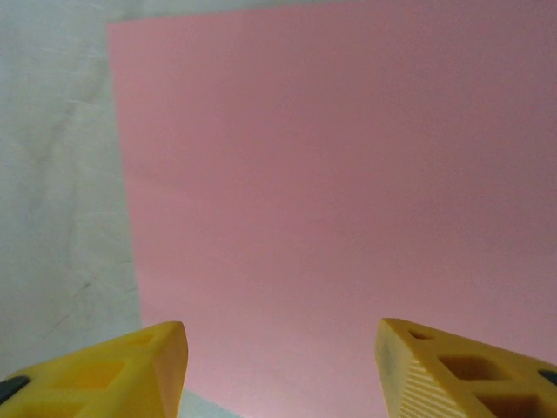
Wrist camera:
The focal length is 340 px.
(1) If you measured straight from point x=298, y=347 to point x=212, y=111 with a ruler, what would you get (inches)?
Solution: approx 4.3 inches
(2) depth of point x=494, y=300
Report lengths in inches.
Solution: The camera is 4.3 inches from point x=494, y=300.
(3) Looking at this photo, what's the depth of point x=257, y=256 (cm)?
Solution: 14.8 centimeters or so.
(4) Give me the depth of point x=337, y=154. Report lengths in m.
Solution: 0.119 meters from the camera.
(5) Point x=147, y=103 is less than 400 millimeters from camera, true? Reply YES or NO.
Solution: YES
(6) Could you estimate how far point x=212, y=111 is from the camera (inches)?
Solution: That's 5.4 inches.
